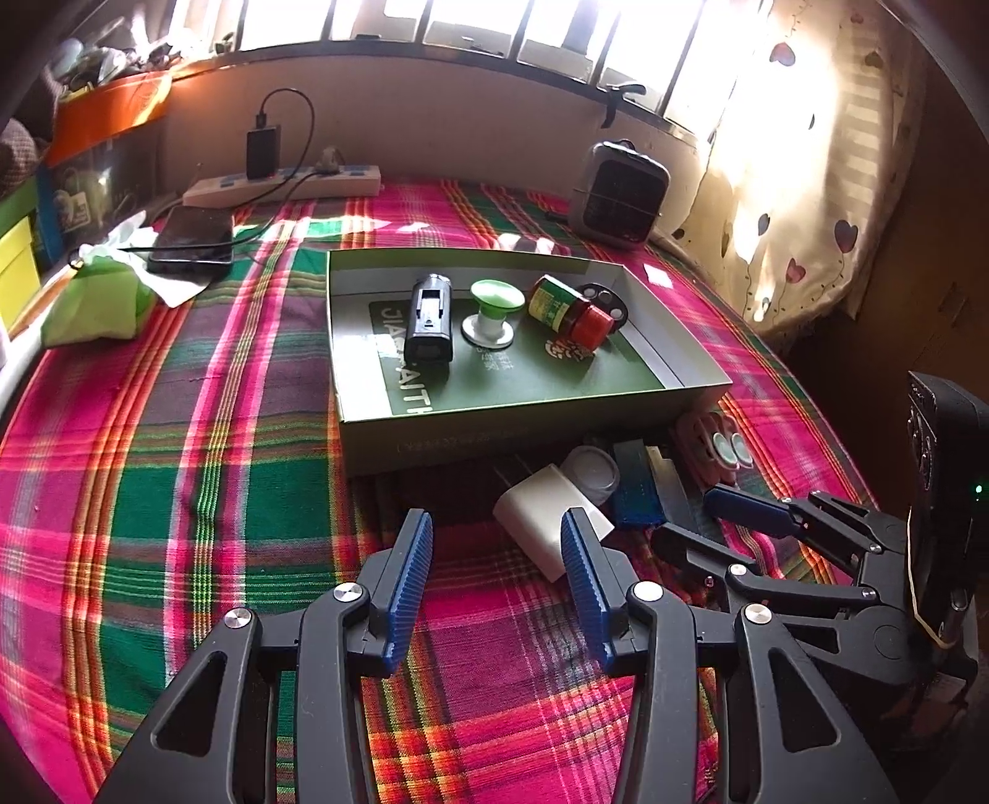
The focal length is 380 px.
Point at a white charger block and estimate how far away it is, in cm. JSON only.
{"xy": [533, 506], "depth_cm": 14.5}
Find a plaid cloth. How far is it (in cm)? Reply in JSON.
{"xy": [173, 484], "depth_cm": 12.5}
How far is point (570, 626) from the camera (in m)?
0.13
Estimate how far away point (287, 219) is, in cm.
31.0
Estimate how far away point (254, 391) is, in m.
0.17
